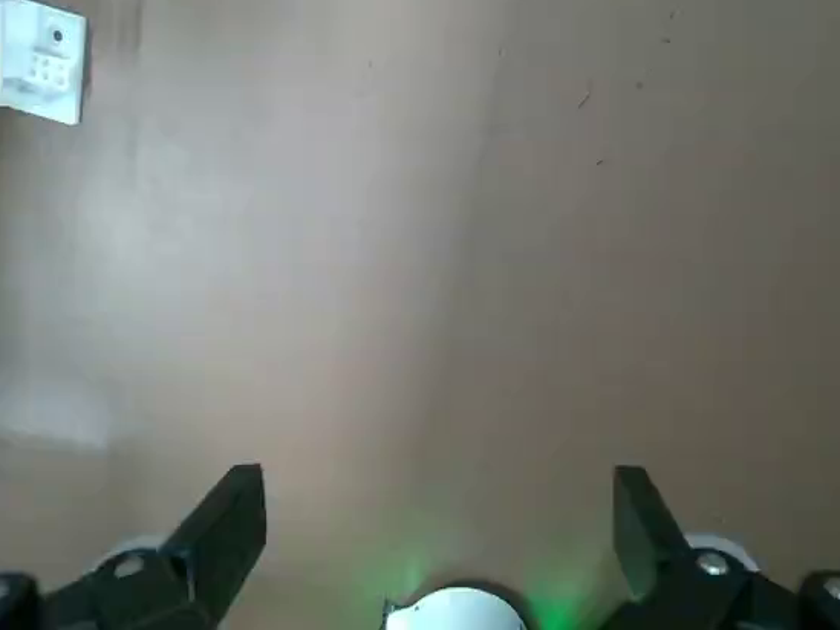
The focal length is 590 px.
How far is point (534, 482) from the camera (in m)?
0.64
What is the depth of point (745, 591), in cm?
9.0
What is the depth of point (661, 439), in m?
0.62
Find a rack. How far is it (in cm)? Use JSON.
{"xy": [32, 71], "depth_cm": 53.7}
